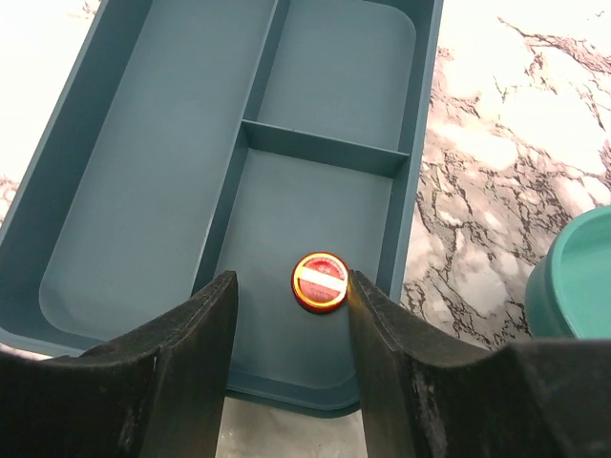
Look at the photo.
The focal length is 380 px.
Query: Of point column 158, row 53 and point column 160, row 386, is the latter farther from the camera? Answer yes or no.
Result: no
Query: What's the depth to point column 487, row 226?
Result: 180 mm
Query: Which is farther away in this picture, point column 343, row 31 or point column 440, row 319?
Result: point column 343, row 31
